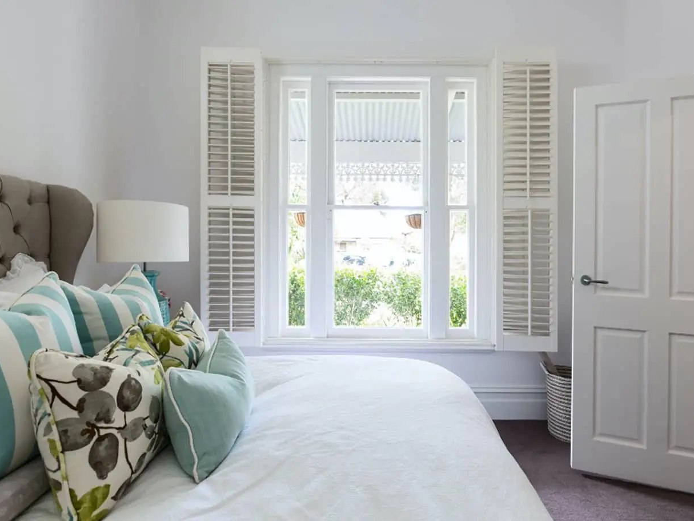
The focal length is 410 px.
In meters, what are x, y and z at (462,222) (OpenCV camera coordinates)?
(0.79, -0.26, 2.76)

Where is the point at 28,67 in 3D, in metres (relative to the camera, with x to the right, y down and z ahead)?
(-1.31, -0.80, 1.74)

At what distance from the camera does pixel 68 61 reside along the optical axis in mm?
2021

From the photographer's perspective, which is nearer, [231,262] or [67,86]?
[67,86]

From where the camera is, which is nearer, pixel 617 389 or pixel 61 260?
pixel 61 260

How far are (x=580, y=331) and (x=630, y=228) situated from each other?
581mm

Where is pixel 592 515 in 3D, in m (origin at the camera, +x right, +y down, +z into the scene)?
(1.07, 1.11, 1.76)

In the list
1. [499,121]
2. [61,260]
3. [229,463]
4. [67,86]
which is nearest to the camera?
[229,463]

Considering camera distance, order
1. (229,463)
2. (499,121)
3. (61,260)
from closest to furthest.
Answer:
(229,463) < (61,260) < (499,121)

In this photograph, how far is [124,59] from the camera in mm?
2543

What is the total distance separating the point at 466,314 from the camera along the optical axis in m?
2.76

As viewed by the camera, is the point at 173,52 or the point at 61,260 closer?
the point at 61,260

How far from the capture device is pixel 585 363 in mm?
2107

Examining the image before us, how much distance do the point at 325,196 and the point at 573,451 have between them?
2039 mm

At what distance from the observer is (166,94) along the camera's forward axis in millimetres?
2711

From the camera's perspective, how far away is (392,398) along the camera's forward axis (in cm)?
122

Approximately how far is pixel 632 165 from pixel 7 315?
8.20 feet

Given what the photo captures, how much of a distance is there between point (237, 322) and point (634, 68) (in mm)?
2977

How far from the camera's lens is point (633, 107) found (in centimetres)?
201

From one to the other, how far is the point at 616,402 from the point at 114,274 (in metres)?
2.86

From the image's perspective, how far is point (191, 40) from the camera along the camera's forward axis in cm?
272

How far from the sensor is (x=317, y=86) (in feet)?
8.88

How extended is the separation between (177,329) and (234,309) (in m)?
1.26
